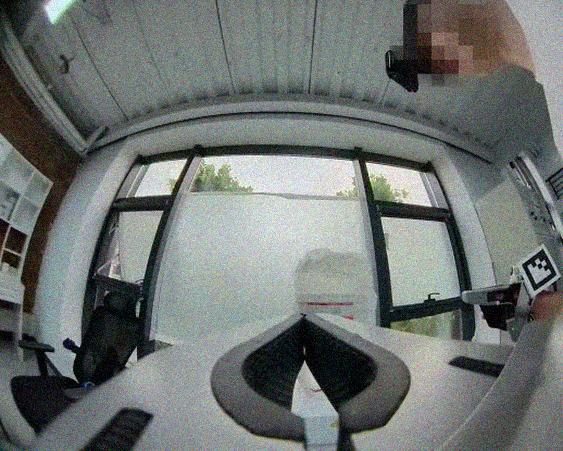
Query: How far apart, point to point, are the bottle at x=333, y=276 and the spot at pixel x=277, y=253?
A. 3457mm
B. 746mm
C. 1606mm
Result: B
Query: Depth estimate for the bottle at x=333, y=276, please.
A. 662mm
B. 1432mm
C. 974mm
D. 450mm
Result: D
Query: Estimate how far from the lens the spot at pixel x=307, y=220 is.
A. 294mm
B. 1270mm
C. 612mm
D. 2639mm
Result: B
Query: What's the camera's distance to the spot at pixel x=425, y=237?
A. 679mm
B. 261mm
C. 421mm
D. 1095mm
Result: D
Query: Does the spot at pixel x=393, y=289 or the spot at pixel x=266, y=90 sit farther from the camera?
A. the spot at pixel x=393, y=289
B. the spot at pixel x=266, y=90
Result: B
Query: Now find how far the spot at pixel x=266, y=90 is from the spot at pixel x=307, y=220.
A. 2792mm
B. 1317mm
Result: B
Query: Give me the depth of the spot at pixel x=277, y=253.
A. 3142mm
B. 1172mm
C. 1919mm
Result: B
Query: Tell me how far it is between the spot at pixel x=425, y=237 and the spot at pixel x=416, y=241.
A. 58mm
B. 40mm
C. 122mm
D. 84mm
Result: C
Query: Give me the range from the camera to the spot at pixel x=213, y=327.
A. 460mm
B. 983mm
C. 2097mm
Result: B
